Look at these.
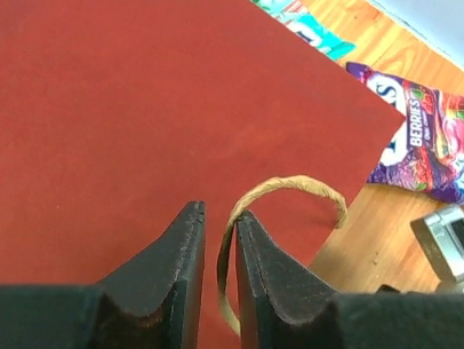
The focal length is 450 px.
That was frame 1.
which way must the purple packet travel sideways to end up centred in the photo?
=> Left
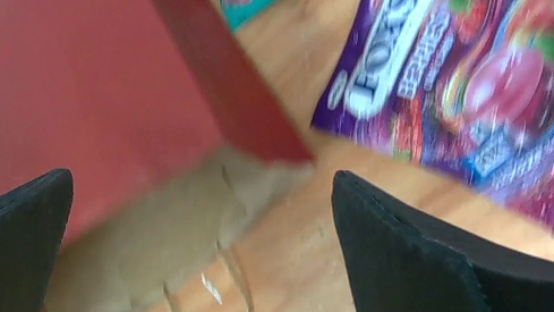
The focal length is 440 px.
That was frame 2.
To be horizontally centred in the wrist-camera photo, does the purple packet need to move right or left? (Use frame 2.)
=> Left
